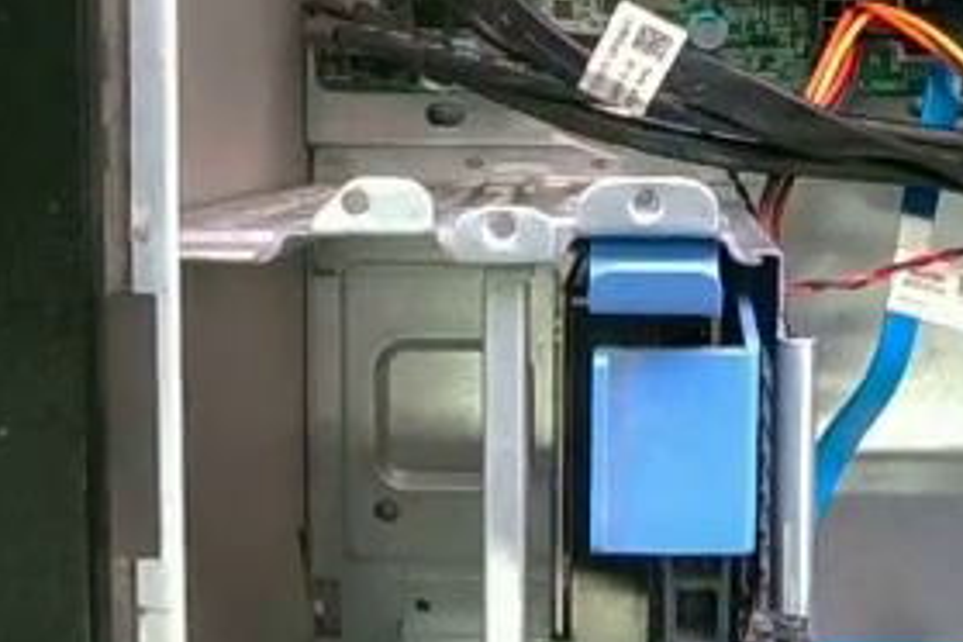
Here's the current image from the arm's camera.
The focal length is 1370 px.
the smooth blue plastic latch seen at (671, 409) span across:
2 centimeters
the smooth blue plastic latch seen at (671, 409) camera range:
17 centimeters
